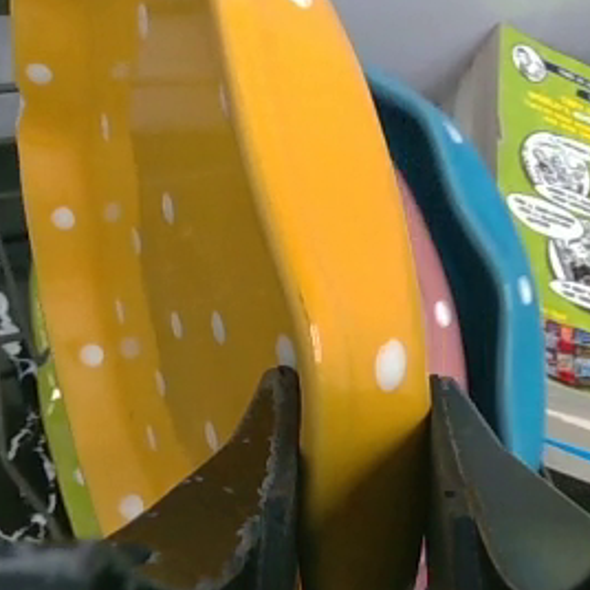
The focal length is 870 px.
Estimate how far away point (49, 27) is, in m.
0.234
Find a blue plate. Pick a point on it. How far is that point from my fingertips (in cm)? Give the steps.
Where the fingertips would meet: pixel (370, 397), depth ≈ 14.9 cm
Blue plate: pixel (472, 298), depth ≈ 21.9 cm
Forward = object depth - fingertip depth = 21.9 - 14.9 = 7.0 cm
Right of the fingertips ≈ 2.5 cm
Down from the fingertips ≈ -1.6 cm
Total distance = √(forward² + right² + down²) = √(7.0² + 2.5² + (-1.6)²) = 7.6 cm
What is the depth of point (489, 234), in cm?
21.8
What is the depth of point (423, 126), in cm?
22.6
